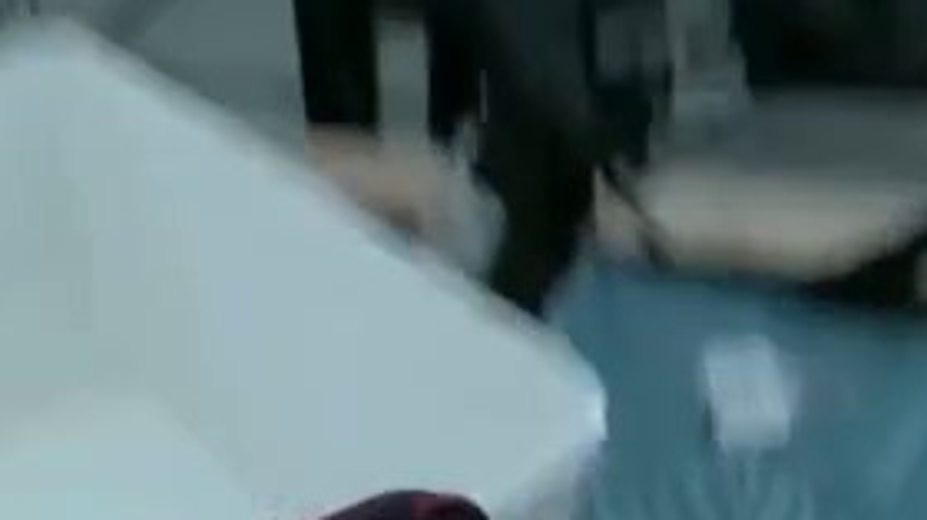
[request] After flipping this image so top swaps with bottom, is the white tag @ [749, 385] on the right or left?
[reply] right
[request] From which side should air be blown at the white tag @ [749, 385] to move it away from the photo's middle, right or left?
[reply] left
